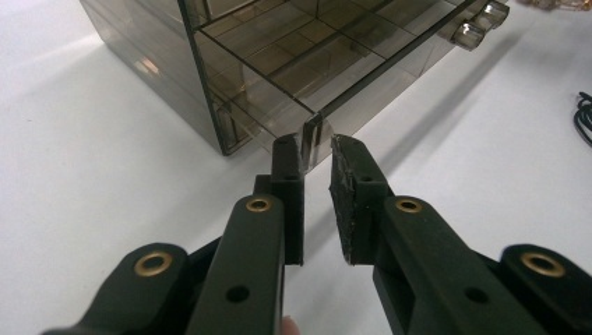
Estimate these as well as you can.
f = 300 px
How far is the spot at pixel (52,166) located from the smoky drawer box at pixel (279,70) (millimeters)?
133
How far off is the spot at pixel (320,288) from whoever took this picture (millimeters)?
127
